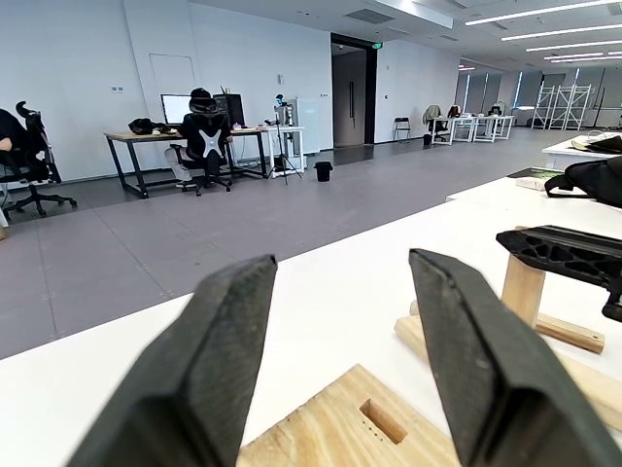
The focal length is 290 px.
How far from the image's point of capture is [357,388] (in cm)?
24.1

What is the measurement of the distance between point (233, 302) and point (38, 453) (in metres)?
0.307

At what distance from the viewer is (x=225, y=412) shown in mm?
64

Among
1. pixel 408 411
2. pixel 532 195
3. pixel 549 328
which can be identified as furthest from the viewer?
pixel 532 195

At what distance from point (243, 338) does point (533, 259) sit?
0.246 meters

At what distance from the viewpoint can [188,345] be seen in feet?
0.187

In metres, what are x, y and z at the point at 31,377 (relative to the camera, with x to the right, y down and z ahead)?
(-0.299, 0.131, 0.297)

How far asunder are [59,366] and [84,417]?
0.087 metres

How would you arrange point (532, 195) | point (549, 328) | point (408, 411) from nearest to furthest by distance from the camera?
1. point (408, 411)
2. point (549, 328)
3. point (532, 195)

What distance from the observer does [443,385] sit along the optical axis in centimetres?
7.5

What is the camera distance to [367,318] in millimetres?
378

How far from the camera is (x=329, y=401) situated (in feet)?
0.756

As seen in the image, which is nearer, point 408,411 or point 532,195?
point 408,411

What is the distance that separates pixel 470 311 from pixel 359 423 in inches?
7.48

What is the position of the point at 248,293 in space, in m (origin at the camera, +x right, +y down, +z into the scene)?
(-0.020, 0.012, 0.077)

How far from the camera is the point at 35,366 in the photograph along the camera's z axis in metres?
0.310

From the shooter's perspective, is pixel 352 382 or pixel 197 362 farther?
pixel 352 382

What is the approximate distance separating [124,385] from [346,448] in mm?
193

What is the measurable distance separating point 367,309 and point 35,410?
0.355 metres

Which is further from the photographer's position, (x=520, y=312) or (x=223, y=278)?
(x=520, y=312)

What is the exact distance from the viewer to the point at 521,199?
0.813m

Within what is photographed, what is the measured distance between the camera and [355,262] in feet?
1.682

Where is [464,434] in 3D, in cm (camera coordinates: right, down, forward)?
(3.1, 4.1, 6.6)
